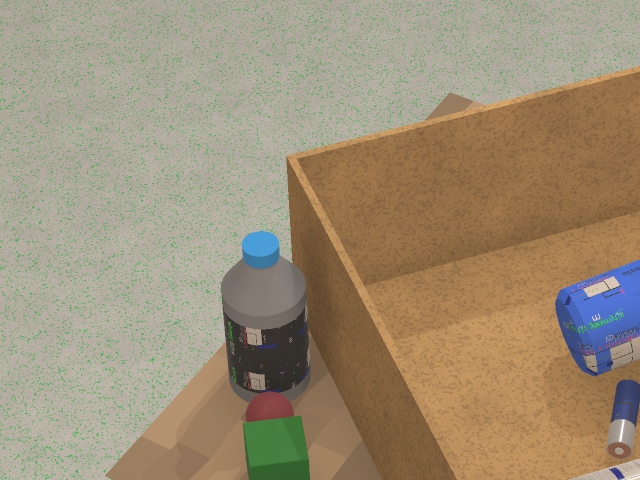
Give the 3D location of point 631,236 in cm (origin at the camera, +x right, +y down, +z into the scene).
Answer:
(28.2, -0.3, 182.7)

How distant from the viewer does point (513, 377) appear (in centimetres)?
170.5

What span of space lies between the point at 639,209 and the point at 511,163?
163mm

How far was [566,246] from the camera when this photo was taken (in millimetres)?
1820

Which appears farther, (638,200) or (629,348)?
(638,200)

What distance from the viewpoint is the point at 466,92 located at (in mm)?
3128

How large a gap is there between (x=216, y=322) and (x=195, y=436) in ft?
3.641

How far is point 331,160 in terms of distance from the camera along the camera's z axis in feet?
5.509

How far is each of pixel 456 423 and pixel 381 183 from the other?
0.702 ft

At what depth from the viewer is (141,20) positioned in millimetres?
3291

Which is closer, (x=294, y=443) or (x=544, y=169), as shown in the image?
(x=294, y=443)

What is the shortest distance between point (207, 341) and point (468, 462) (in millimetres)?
1150

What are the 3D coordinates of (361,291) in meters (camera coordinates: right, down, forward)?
(0.032, 0.040, 1.548)

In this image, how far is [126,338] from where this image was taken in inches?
108.78

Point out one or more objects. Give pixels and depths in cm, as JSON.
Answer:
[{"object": "battery", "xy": [623, 419], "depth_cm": 163.8}]

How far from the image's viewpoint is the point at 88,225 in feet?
9.624

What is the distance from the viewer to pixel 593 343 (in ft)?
5.377

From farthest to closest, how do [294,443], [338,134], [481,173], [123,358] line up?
[338,134], [123,358], [481,173], [294,443]
